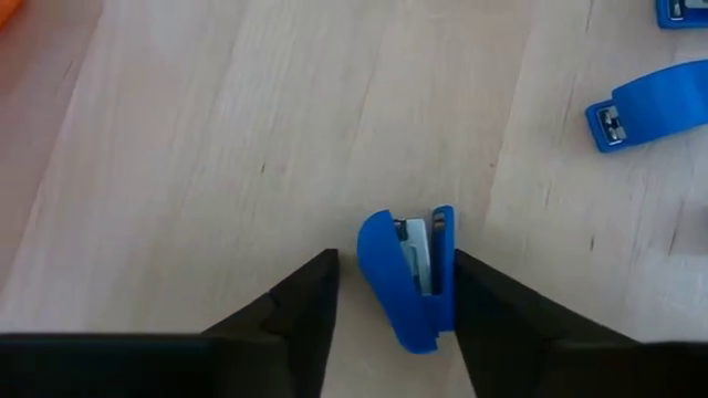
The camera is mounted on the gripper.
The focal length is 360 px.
How wide does the hand have to open to take the small blue staple remover at (x=406, y=263)? Give it in centimeters.
2.3 centimetres
How long is the small blue staple remover at (x=406, y=263) please?
(1) 7.0 centimetres (2) 3.3 centimetres (3) 1.6 centimetres
2
